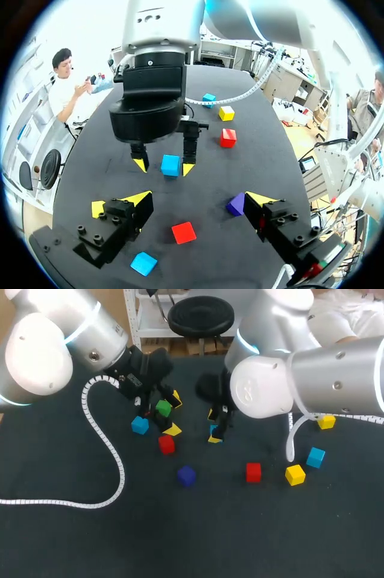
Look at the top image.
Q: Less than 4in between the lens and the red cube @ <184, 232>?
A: no
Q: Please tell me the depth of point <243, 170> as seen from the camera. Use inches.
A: The camera is 10.2in from point <243, 170>.
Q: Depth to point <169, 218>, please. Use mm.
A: That's 193mm.
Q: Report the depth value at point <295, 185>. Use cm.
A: 23.9cm or so.
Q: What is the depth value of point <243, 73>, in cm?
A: It's about 60.6cm away.
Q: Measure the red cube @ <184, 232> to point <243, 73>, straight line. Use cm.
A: 76.6cm
